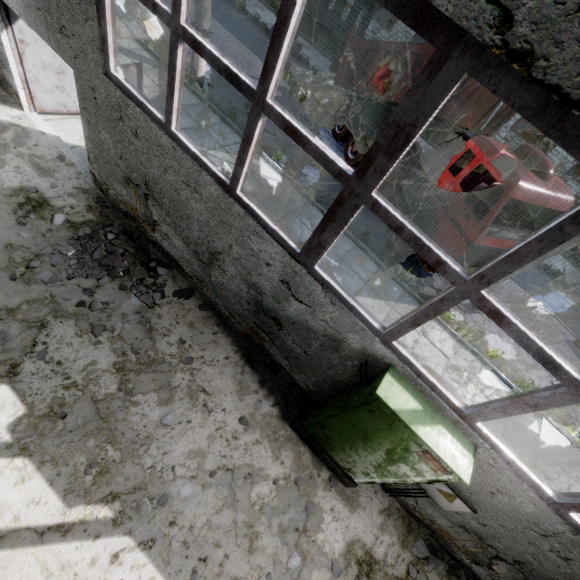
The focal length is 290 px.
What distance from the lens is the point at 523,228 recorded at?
817 centimetres

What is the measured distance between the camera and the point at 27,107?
650 cm

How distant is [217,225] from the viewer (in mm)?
4320

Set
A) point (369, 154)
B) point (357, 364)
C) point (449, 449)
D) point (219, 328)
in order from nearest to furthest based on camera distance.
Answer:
point (369, 154) < point (449, 449) < point (357, 364) < point (219, 328)

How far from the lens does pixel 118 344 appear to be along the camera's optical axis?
4.79 m

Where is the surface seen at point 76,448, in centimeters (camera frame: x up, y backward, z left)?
(-214, -392, 289)

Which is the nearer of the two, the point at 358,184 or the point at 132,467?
the point at 358,184

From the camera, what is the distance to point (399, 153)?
95.0 inches

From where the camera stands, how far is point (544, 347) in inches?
98.7

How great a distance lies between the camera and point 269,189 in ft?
28.5

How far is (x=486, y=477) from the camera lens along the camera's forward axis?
360 centimetres

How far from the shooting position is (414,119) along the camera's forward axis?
223 cm

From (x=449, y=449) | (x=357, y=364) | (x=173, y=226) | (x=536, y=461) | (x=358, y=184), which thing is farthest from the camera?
(x=536, y=461)

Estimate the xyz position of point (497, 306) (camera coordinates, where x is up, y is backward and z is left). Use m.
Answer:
(-0.15, -2.56, -1.83)

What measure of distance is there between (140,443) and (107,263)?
3.16m

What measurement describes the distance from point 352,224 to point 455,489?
284 inches

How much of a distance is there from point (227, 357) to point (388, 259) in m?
6.15

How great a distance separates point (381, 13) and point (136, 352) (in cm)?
3129

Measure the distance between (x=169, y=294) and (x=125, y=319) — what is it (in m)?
0.88

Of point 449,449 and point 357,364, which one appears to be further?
point 357,364

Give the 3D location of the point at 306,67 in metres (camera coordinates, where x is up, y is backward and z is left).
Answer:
(11.87, -15.48, -0.89)

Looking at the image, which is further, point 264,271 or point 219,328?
point 219,328

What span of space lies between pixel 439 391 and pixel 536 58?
3.09m
